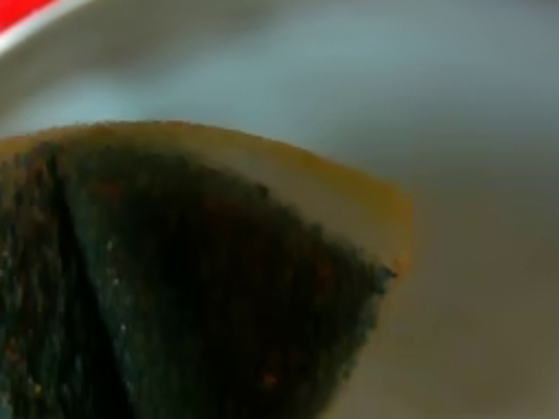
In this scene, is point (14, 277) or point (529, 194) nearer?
point (14, 277)

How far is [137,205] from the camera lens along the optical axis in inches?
2.72

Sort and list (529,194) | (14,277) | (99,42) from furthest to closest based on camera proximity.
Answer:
(529,194) → (99,42) → (14,277)

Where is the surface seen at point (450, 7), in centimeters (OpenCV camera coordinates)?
(2.1, -2.6, 9.8)

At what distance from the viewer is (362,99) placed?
101mm

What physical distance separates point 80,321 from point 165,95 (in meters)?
0.036

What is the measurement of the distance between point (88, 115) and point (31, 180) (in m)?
0.022

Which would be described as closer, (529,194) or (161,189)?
(161,189)

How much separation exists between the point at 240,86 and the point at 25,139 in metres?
0.029

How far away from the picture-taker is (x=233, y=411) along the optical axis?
6.7 centimetres

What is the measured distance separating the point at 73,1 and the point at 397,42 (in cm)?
4.3

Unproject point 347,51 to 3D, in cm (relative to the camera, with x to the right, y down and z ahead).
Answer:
(0.8, -2.1, 9.7)

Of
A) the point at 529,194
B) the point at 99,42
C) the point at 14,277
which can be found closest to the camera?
the point at 14,277

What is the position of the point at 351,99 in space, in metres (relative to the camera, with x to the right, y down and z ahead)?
(0.009, -0.015, 0.100)

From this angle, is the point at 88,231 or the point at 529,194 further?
the point at 529,194

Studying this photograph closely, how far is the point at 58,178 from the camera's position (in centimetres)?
6.9

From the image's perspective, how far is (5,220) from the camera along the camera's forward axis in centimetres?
6.4

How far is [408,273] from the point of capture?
112 mm

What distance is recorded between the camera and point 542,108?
10.8 centimetres

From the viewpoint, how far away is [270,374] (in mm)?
69

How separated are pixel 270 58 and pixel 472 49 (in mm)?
27

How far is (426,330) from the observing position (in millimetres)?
116

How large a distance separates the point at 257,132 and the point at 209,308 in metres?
0.035
